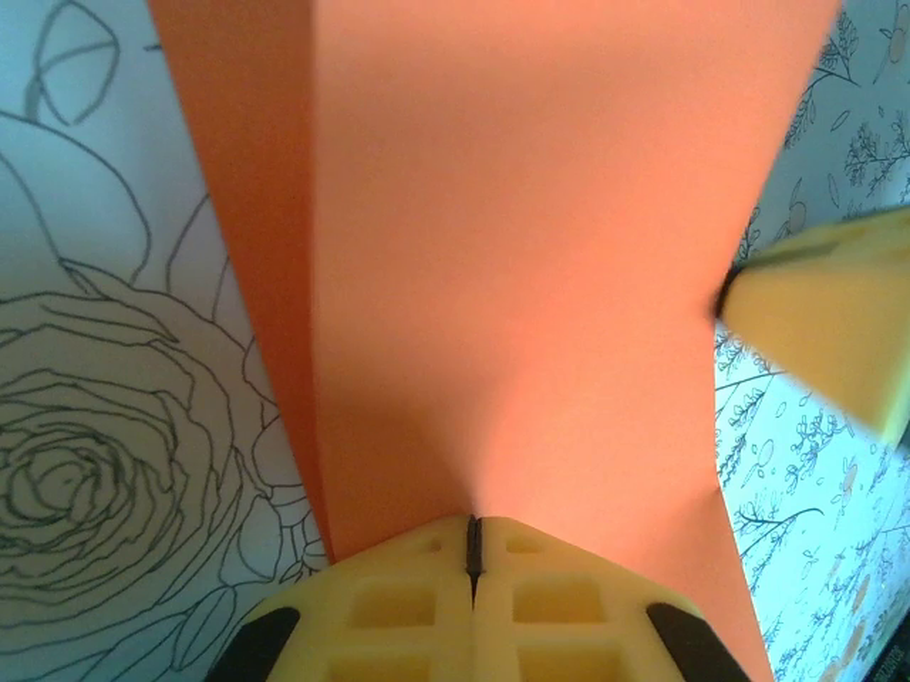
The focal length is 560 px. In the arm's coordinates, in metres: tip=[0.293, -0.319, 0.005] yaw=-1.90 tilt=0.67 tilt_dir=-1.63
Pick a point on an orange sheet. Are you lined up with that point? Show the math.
Orange sheet: at (526, 284)
Where the gripper would land, going straight down: (467, 542)
Error right in the image: about 0.012 m
Error up in the image: about 0.043 m
Image right, in the arm's axes = (cos(yaw), sin(yaw)) = (cos(-1.90), sin(-1.90)) = (-0.323, -0.946)
Image up, in the arm's axes = (-sin(yaw), cos(yaw)) = (0.946, -0.323)
Move = error right * image right + error up * image up = 0.012 * (-0.323, -0.946) + 0.043 * (0.946, -0.323) = (0.037, -0.025) m
Goal = tip + move = (0.293, -0.319) + (0.037, -0.025) = (0.330, -0.344) m
Length of the move = sqrt(0.037^2 + (-0.025)^2) = 0.045 m
Lined up (within 0.02 m)? 0.045 >= 0.02, so no
